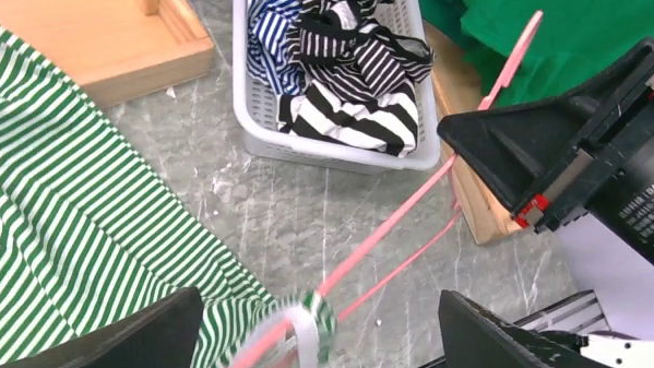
Q1. If the green-striped cloth seen at column 94, row 239 must end up exactly halfway across the photo, which way does it travel, left or right?
A1. right

Q2. If only the left half of the picture were blacked out, would the green-striped cloth seen at column 94, row 239 be mostly blacked out too?
A2. yes

